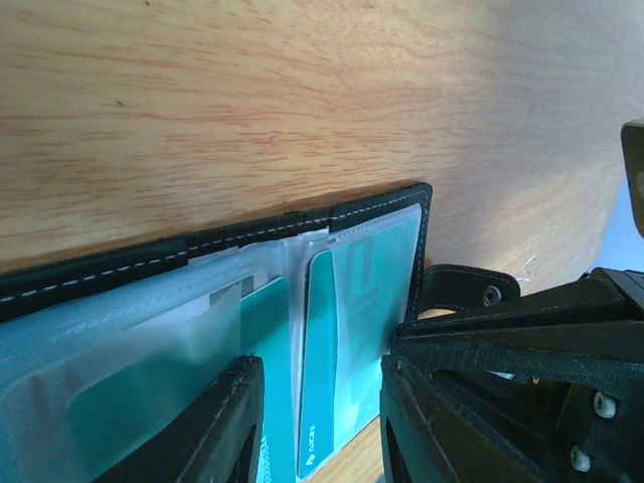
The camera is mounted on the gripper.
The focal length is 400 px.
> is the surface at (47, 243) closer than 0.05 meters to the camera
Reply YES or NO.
NO
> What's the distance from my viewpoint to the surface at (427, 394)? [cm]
approx. 7.2 centimeters
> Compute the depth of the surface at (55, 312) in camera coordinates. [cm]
approx. 6.7 centimeters
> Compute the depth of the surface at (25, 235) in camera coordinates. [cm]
approx. 6.3 centimeters
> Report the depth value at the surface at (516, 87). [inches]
approx. 7.3 inches
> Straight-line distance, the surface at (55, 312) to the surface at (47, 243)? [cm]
approx. 1.2 centimeters
